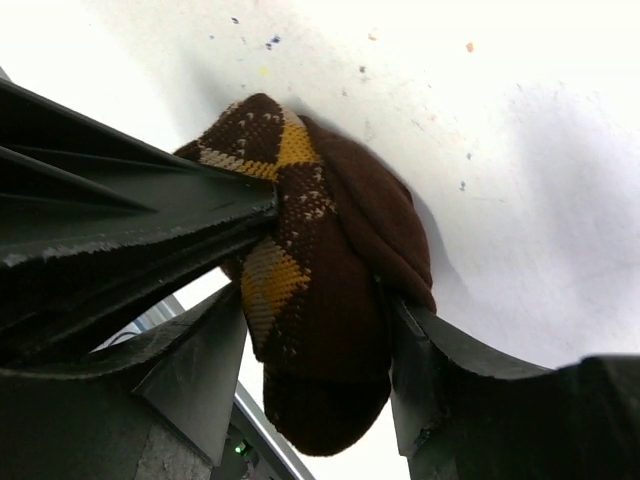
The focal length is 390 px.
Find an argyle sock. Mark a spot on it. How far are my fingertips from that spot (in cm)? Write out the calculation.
Where the fingertips would meet: at (314, 287), depth ≈ 14.9 cm
Argyle sock: at (330, 250), depth ≈ 11.7 cm
Ahead = object depth − fingertip depth = 11.7 − 14.9 = -3.2 cm
Right of the fingertips ≈ 0.6 cm
Down from the fingertips ≈ -1.5 cm
Total distance = √(ahead² + right² + down²) = √((-3.2)² + 0.6² + (-1.5)²) = 3.6 cm
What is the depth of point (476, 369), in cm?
6.6
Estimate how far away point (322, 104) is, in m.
0.132
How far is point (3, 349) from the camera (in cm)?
7.3
